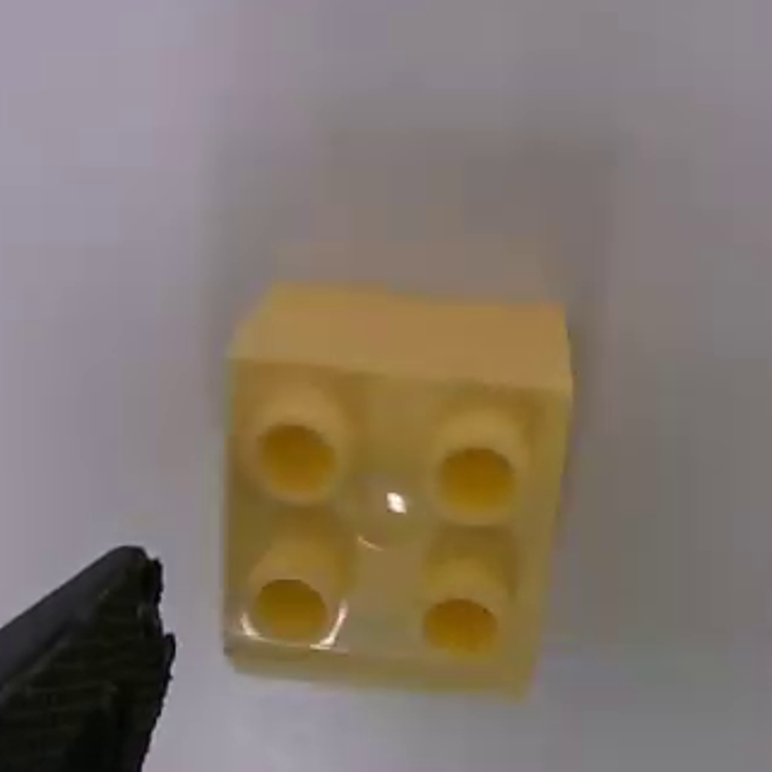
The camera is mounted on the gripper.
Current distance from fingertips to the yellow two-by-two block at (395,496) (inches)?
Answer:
~0.6 inches
